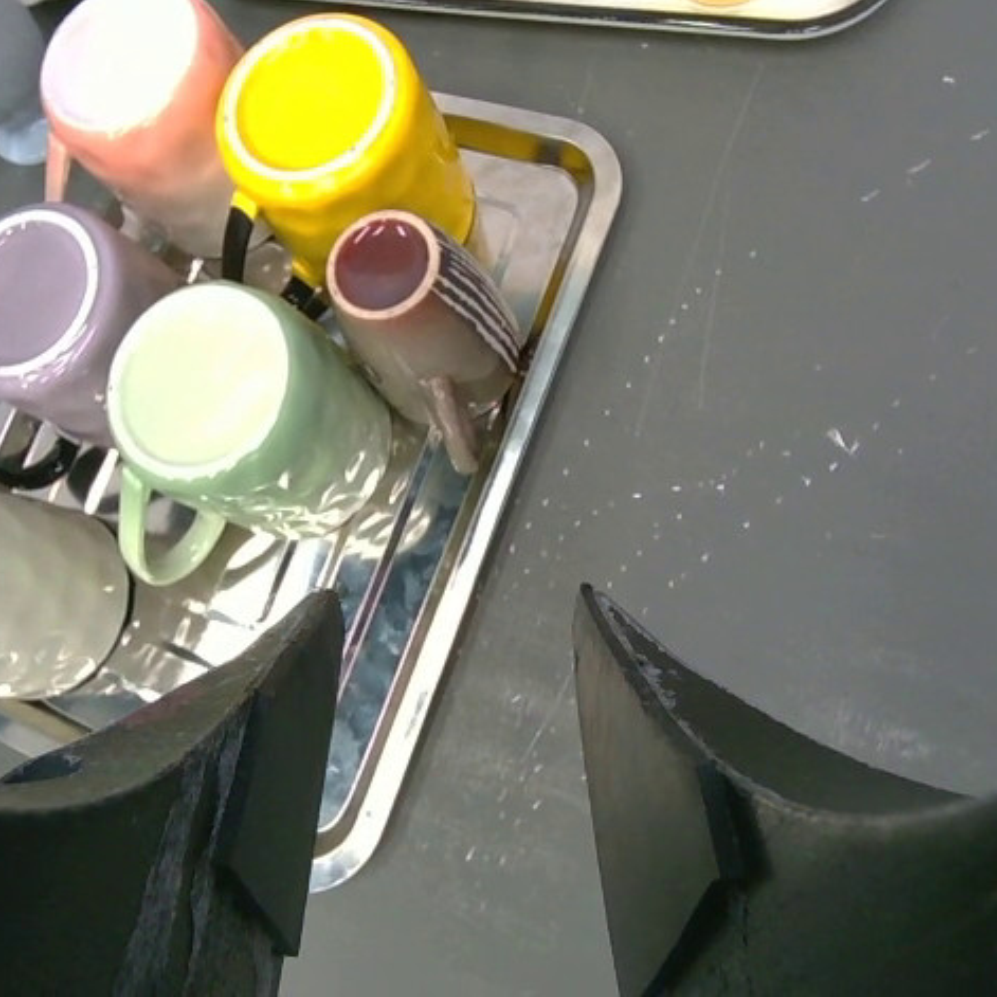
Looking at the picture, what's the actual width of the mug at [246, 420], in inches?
3.6 inches

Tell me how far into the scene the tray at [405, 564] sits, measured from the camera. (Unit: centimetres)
35.3 centimetres

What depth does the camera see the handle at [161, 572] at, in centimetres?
35.2 centimetres

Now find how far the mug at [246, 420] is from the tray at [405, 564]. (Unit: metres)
0.100 metres

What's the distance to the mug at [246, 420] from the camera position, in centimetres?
28.4 centimetres

